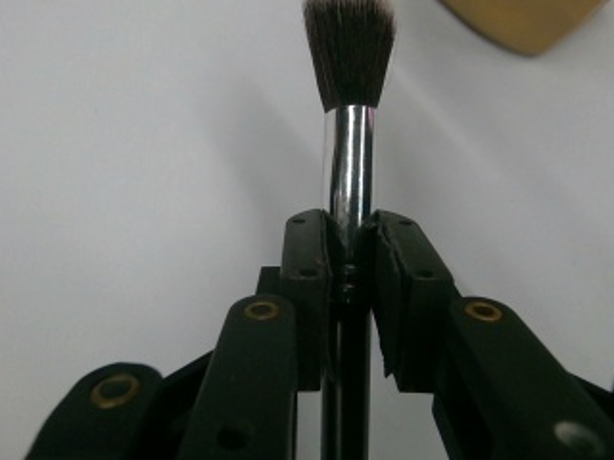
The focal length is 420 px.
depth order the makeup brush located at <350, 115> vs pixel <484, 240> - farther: pixel <484, 240>
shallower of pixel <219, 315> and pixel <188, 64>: pixel <219, 315>
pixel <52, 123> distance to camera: 0.157 meters
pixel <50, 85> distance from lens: 0.160 meters
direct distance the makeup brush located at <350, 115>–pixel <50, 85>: 0.135 meters
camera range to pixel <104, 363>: 0.137 meters
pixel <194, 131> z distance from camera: 0.156 meters
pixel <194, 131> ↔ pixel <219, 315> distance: 0.068 meters
